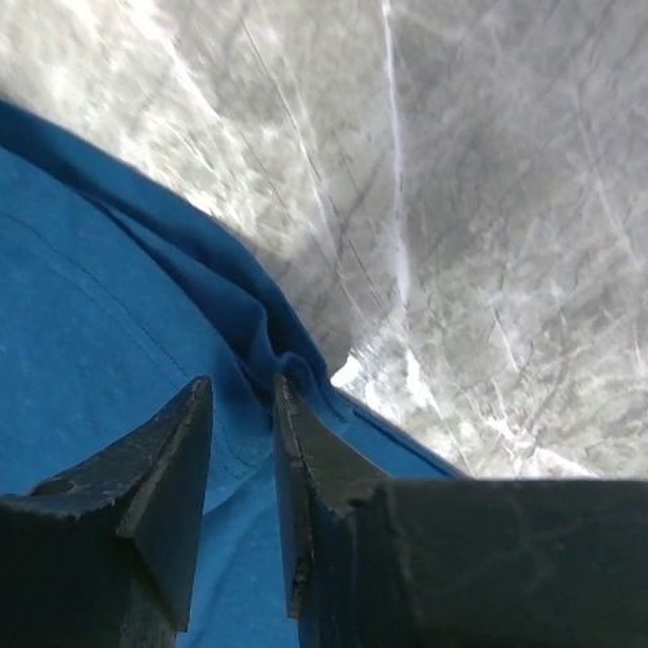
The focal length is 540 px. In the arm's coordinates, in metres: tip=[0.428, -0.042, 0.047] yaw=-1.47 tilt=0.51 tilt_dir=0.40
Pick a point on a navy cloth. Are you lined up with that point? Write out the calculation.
Navy cloth: at (55, 293)
Going straight down, the gripper lands at: (257, 351)
Offset right in the image ≈ -0.072 m
Offset up in the image ≈ 0.014 m
Image right, in the arm's axes = (cos(yaw), sin(yaw)) = (cos(-1.47), sin(-1.47)) = (0.101, -0.995)
Image up, in the arm's axes = (-sin(yaw), cos(yaw)) = (0.995, 0.101)
Move = offset right * image right + offset up * image up = -0.072 * (0.101, -0.995) + 0.014 * (0.995, 0.101) = (0.007, 0.073) m
Target = tip + move = (0.428, -0.042) + (0.007, 0.073) = (0.435, 0.031) m
Length of the move = sqrt(0.007^2 + 0.073^2) = 0.073 m
Lined up (within 0.02 m)? 0.073 >= 0.02, so no
